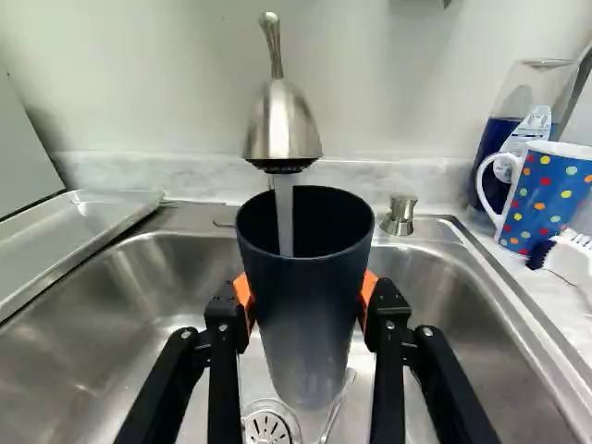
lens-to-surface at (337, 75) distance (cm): 35.5
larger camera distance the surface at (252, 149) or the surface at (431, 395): surface at (252, 149)
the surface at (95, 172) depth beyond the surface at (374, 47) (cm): 13.9
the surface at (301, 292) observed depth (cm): 9.4
